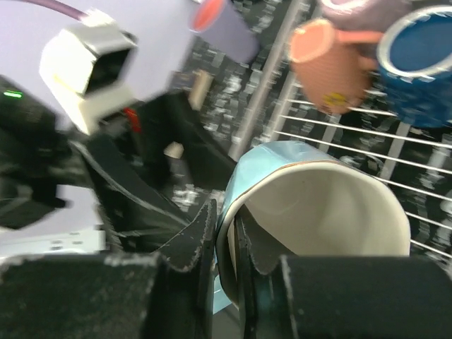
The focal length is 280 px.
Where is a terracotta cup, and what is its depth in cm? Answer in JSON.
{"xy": [327, 63], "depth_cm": 30.0}
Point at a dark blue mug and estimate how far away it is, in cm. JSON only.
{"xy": [414, 49], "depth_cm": 24.9}
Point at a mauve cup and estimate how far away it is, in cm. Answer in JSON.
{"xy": [220, 26], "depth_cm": 49.7}
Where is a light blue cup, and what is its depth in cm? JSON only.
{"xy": [322, 207], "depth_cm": 17.5}
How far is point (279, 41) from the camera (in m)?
0.524
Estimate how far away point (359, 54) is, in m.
0.321
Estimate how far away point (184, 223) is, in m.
0.193
